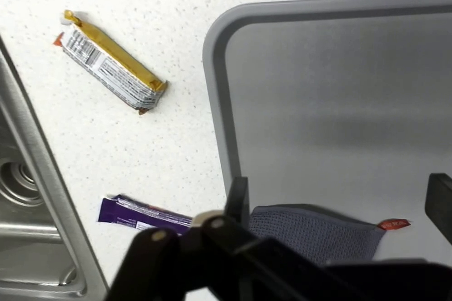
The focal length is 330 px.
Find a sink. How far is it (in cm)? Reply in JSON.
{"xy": [50, 189], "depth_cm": 47.5}
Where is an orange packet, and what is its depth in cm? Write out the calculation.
Pixel: (113, 66)
Edge pixels: (95, 77), (120, 46)
Apparent size = √((120 - 95)² + (77 - 46)²) = 40 px
Real size ≈ 4.3 cm
Distance from the camera = focal length · real size / apparent size = 330 · 4.3 / 40 = 35.5 cm
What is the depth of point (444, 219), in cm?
14.5
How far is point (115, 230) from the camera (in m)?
0.509
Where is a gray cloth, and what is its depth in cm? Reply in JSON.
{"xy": [315, 234], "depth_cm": 42.0}
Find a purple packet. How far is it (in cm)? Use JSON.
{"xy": [138, 214], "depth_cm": 46.2}
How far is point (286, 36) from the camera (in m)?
0.338
